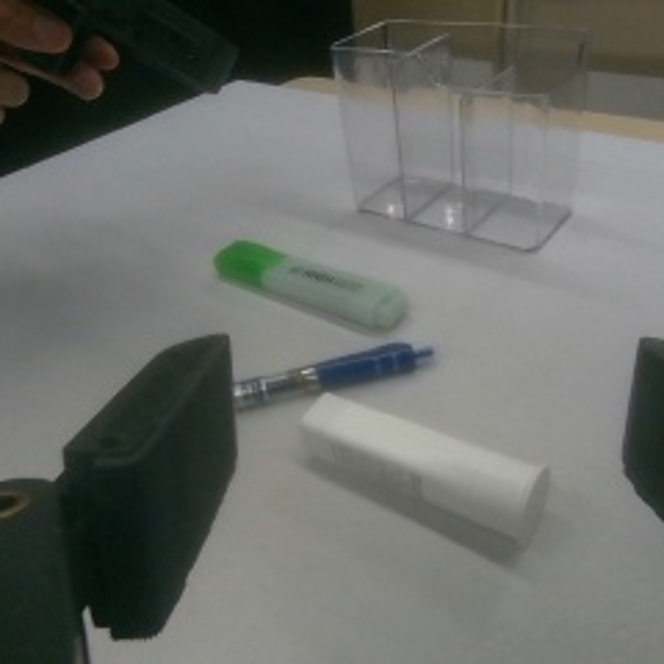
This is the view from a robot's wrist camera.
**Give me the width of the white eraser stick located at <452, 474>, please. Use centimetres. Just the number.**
2.2

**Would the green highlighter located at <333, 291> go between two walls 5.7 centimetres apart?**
Yes

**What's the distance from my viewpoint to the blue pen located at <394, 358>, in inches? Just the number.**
10.4

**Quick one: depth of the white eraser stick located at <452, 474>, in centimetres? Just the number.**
19.5

